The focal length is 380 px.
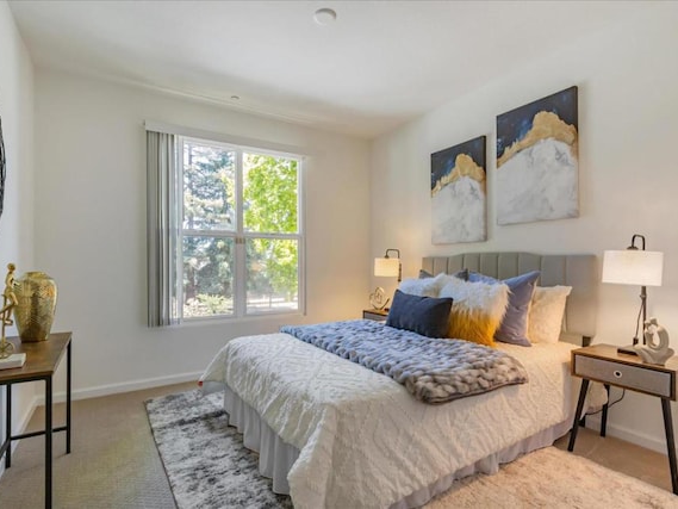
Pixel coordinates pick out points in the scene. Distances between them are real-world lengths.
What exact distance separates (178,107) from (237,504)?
11.0ft

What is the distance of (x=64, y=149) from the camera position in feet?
10.4

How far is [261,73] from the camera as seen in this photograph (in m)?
3.17

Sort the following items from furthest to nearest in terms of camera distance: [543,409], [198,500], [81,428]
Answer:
1. [81,428]
2. [543,409]
3. [198,500]

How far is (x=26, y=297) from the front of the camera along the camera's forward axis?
2078mm

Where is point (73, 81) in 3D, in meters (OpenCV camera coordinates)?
(-2.26, -1.47, 3.20)

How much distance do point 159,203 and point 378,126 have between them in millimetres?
2563

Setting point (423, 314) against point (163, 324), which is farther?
point (163, 324)

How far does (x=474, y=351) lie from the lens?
214 cm

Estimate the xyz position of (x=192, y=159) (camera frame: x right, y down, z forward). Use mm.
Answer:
(-1443, -939, 3703)

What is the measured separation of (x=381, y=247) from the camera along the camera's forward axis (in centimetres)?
469

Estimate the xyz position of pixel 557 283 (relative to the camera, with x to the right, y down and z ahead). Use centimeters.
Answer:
(160, 21, 278)

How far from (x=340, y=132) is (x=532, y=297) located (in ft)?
9.72

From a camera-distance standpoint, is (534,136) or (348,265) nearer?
(534,136)

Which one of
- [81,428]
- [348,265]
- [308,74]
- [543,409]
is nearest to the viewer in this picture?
[543,409]

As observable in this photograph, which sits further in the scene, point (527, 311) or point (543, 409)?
point (527, 311)

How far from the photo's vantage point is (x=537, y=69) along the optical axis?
2989 millimetres

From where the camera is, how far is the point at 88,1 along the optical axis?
230 cm

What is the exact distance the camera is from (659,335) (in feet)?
6.56

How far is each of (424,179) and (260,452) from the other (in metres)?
3.06

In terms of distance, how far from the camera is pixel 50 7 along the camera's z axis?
92.8 inches

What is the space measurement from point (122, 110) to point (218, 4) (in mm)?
1630

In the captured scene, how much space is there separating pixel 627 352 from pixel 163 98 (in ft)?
13.5
